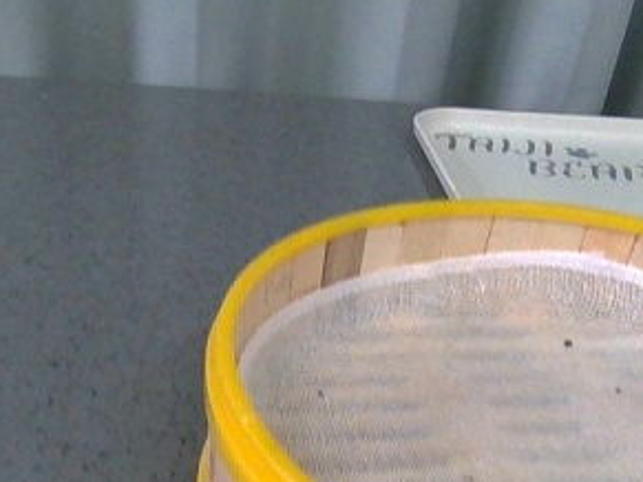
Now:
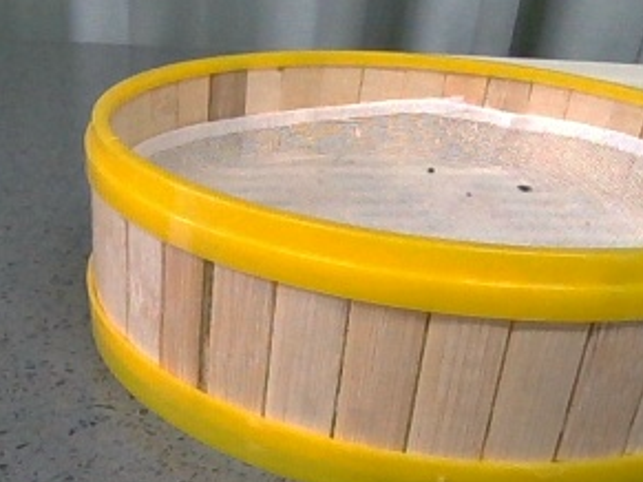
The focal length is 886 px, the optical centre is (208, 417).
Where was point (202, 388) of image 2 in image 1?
out of view
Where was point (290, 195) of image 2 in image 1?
[417, 390]
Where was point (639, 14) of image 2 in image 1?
out of view
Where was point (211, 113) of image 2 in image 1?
[325, 279]
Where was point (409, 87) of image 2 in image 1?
[543, 238]
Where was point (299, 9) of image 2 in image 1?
[381, 55]
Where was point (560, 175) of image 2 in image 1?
out of view
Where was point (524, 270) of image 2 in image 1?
out of view
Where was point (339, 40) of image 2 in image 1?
[421, 87]
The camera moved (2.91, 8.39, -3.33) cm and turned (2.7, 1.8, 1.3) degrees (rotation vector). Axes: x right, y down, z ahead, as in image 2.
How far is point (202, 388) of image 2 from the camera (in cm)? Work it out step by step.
In image 1: out of view, so can't triangulate
Depth by eye ≈ 22.7 cm
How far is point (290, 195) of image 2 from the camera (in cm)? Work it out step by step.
In image 1: (417, 390)
Lens distortion: small
Without the rotation = (417, 390) rotated by (-2.7, -1.8, -1.3) degrees = (388, 427)
Parallax in y = 427 − 195 = 232 px
Pixels from centre = 427 − 417 = 10 px
Depth = (focal length × move down − pixels from centre × move ahead) / parallax = (886 × 8.39 − 10 × (-3.33)) / 232 = (7433.54 − (-33.3)) / 232 = 7466.84 / 232 = 32.2 cm
